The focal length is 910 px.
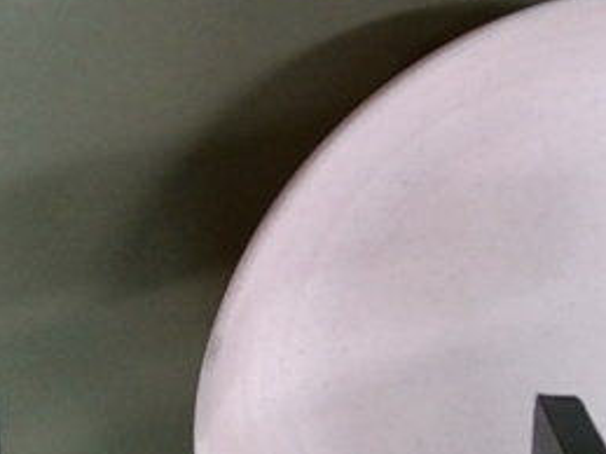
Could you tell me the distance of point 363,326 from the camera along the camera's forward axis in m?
0.238

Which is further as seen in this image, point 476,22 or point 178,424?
point 178,424

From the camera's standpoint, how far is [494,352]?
253 mm

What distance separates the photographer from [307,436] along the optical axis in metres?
0.245

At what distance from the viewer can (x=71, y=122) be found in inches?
7.94

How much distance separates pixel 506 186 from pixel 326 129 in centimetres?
5.0

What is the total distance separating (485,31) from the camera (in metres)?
0.195

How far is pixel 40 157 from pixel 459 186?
0.101m

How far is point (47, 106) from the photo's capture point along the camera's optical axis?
199mm

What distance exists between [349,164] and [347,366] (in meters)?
0.059

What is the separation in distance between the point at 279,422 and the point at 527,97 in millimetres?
103

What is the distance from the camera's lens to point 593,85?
222 mm

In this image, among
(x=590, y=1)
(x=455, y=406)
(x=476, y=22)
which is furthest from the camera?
(x=455, y=406)

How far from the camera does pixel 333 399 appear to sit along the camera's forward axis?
0.801 feet

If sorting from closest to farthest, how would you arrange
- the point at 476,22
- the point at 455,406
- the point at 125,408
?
the point at 476,22 → the point at 125,408 → the point at 455,406

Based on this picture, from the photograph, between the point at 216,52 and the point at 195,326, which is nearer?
the point at 216,52

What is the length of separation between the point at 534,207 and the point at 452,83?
0.046m

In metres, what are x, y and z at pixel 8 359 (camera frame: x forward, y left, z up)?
(0.223, 0.070, -0.031)

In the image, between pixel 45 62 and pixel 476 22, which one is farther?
pixel 476 22

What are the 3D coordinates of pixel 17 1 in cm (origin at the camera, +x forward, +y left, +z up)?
(18.8, 6.0, 4.8)

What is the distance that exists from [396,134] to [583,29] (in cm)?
5.1

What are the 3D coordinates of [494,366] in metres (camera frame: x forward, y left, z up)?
(0.255, -0.053, -0.038)

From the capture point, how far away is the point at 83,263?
0.711ft
